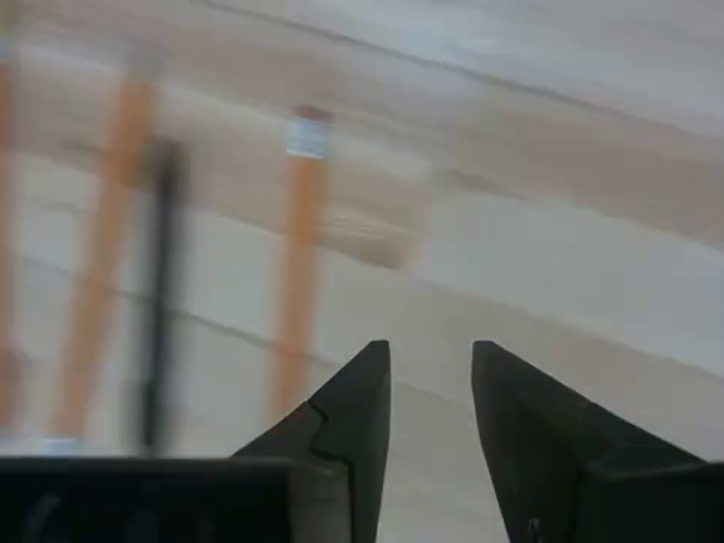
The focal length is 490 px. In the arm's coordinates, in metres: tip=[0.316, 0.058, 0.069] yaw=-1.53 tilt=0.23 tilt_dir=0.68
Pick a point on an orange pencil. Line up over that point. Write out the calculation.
Orange pencil: pixel (311, 121)
Going straight down, the gripper lands at: (444, 284)
Offset right in the picture ≈ -0.053 m
Offset up in the picture ≈ 0.062 m
Picture right, in the arm's axes = (cos(yaw), sin(yaw)) = (cos(-1.53), sin(-1.53)) = (0.041, -0.999)
Picture up, in the arm's axes = (-sin(yaw), cos(yaw)) = (0.999, 0.041)
Move = offset right * picture right + offset up * picture up = -0.053 * (0.041, -0.999) + 0.062 * (0.999, 0.041) = (0.060, 0.055) m
Goal = tip + move = (0.316, 0.058) + (0.060, 0.055) = (0.376, 0.113) m
Distance to move = sqrt(0.060^2 + 0.055^2) = 0.081 m
Lined up before moving (within 0.02 m)? 0.081 >= 0.02, so no
